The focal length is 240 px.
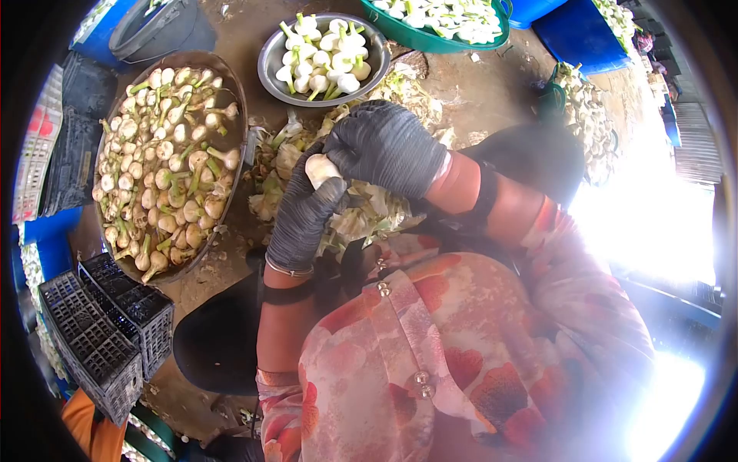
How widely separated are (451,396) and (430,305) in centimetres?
8.3

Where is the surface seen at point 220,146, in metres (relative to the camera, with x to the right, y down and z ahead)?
(-0.353, -0.209, 0.443)

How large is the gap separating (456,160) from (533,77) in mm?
966

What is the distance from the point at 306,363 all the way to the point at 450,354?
136mm

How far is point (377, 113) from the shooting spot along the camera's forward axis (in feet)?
0.685

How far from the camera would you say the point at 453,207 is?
0.763 feet

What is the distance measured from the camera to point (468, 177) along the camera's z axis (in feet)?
0.741

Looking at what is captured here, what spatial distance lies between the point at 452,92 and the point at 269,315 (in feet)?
2.571

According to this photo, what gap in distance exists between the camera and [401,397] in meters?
0.141

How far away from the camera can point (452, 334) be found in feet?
0.550

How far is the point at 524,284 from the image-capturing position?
0.683ft

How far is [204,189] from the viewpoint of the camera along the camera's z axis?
44.5cm

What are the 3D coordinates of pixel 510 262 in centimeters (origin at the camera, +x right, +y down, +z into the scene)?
(16.4, 3.2, 24.3)

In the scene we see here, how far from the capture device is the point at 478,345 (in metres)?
0.150

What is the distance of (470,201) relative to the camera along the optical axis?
0.227 meters

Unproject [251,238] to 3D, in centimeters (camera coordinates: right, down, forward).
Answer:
(-35.1, 0.8, 63.6)

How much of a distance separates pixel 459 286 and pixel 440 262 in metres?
0.036
